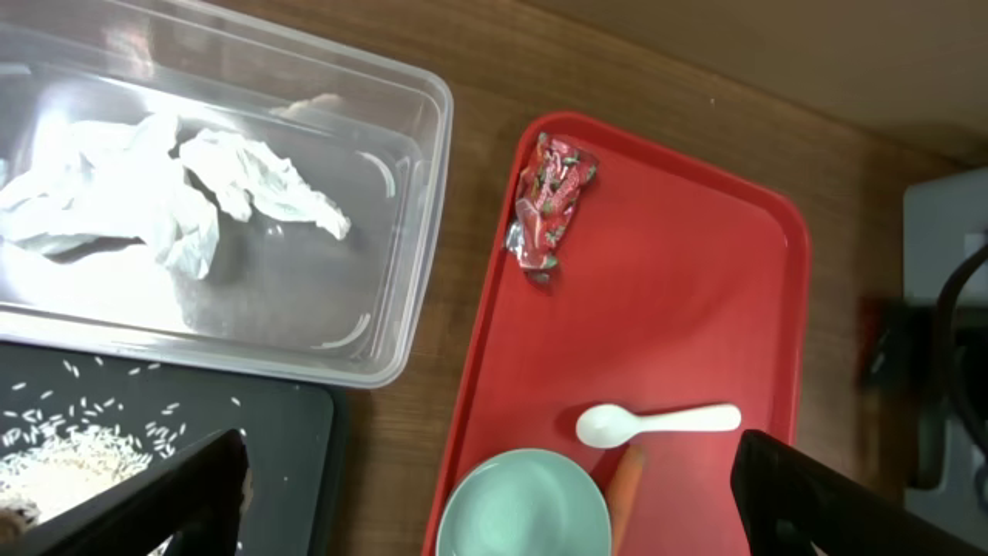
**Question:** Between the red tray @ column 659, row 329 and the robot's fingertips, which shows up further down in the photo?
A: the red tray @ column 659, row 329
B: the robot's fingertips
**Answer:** B: the robot's fingertips

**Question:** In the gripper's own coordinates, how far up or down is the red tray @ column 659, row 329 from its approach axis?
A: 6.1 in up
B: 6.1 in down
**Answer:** B: 6.1 in down

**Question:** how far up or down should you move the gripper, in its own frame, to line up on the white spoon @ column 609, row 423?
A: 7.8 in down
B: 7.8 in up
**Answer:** A: 7.8 in down

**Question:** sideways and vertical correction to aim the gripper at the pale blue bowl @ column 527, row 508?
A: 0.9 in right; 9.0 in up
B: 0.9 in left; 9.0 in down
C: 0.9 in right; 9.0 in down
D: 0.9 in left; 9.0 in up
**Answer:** C: 0.9 in right; 9.0 in down

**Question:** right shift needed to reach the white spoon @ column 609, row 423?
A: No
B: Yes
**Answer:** B: Yes

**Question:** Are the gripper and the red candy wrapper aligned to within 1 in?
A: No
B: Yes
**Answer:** A: No

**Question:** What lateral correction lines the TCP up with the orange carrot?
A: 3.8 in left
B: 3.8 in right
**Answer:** B: 3.8 in right

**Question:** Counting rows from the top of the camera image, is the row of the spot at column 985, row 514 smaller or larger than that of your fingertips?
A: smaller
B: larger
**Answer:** B: larger

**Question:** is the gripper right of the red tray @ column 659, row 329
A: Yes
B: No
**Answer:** B: No

